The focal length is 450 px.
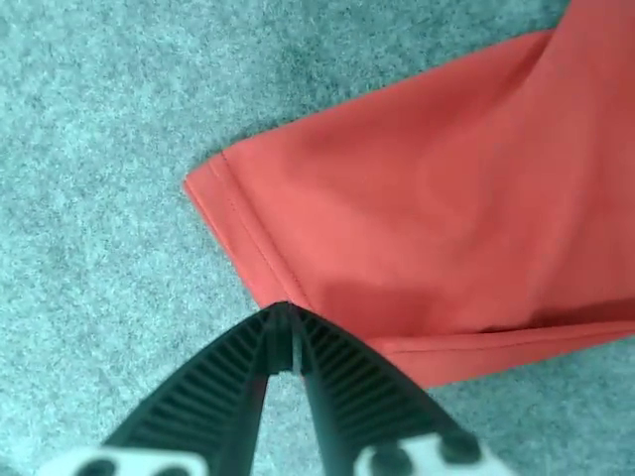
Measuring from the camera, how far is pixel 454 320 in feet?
0.65

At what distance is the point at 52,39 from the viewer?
0.567ft

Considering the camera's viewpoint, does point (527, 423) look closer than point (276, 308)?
No

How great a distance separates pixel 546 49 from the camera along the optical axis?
16.7cm

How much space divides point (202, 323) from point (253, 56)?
11.7cm

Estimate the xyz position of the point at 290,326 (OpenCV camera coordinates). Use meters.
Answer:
(-0.007, 0.024, 0.122)

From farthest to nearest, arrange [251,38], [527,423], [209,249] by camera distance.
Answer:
[527,423]
[209,249]
[251,38]

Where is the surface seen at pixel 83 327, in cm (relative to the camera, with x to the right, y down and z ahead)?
(-10.7, 4.1, 20.8)

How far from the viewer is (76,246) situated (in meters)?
0.20

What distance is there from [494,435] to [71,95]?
0.24 meters

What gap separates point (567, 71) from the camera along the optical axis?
17.0cm

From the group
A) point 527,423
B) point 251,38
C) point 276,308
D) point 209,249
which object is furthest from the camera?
point 527,423

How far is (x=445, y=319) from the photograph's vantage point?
0.649 ft

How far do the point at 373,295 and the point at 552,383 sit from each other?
9.7 centimetres

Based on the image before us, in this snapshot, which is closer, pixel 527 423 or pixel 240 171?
pixel 240 171

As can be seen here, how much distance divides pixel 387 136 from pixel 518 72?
5.3cm

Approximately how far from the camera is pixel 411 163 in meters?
0.18

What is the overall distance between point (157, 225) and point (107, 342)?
0.209 feet

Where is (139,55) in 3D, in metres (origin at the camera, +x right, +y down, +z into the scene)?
(-0.068, -0.071, 0.174)

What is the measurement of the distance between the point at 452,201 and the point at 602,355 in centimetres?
10.4

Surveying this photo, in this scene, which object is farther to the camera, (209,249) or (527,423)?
(527,423)

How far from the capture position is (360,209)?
0.613ft

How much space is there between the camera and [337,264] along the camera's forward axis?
7.61 inches
